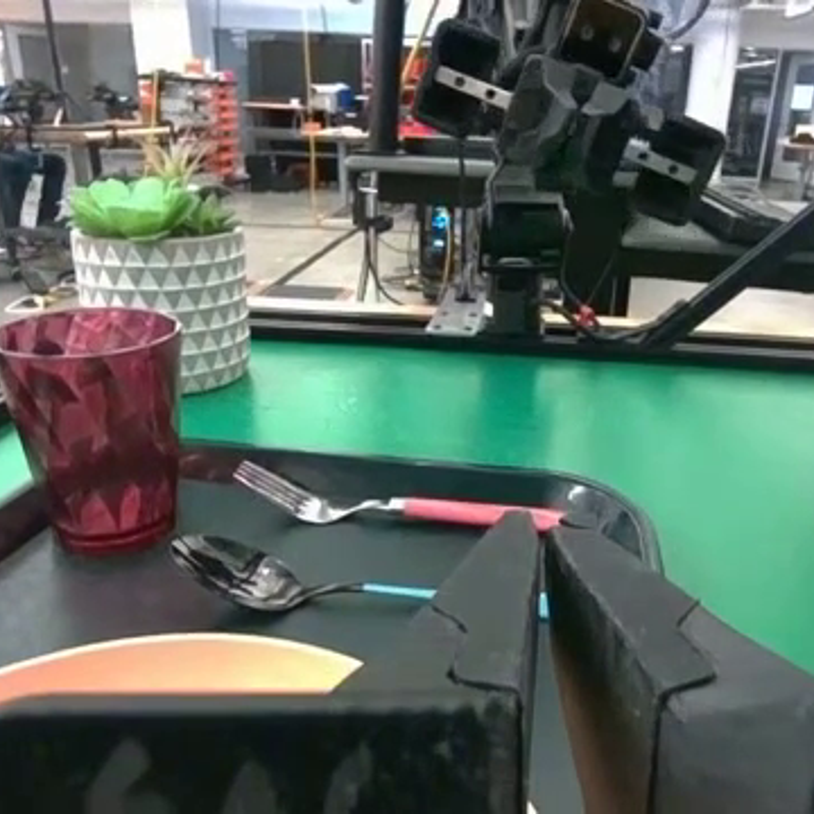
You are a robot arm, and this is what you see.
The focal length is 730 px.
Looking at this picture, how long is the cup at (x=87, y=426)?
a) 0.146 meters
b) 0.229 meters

a)

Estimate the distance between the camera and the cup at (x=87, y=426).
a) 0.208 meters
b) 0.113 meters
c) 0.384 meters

c)

